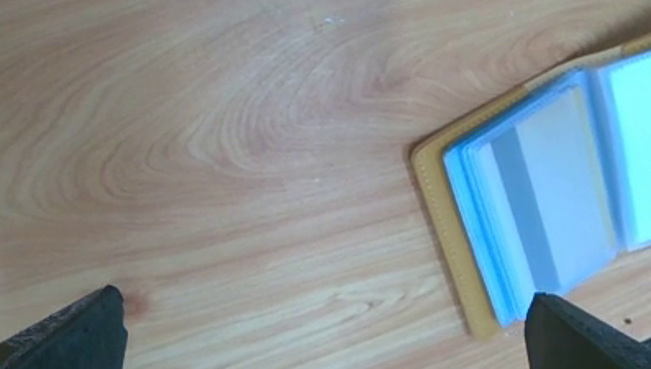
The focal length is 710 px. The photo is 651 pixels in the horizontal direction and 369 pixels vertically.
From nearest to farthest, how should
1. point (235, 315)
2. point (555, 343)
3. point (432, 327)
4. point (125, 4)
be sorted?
1. point (555, 343)
2. point (125, 4)
3. point (235, 315)
4. point (432, 327)

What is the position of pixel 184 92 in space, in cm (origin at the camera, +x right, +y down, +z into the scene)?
(-4.7, -3.0, 23.9)

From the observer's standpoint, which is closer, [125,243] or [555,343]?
[555,343]

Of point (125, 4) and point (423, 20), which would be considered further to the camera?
point (423, 20)

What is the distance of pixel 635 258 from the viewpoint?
34.8cm

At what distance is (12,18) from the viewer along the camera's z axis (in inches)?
8.41

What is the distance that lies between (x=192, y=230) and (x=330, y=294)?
6.5 centimetres

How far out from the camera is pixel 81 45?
223mm

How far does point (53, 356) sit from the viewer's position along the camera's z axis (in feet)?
0.354

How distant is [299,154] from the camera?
0.262 metres

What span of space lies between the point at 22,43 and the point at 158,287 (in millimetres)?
95

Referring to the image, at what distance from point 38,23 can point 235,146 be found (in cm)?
7.4

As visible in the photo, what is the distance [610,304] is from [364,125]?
17.4 centimetres

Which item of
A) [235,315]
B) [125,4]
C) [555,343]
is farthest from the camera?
[235,315]

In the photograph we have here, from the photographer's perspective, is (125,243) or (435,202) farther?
(435,202)

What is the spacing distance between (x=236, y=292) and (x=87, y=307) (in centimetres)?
14.5

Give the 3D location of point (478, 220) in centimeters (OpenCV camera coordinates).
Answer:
(6.3, 1.5, 29.2)

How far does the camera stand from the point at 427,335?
31.3 cm

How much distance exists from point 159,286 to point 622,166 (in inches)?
7.81

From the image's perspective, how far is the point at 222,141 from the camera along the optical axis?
25.0 cm

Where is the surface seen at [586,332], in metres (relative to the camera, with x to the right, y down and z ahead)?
(0.043, 0.025, 0.116)

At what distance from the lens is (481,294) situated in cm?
31.0

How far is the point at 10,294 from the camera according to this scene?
0.238 m
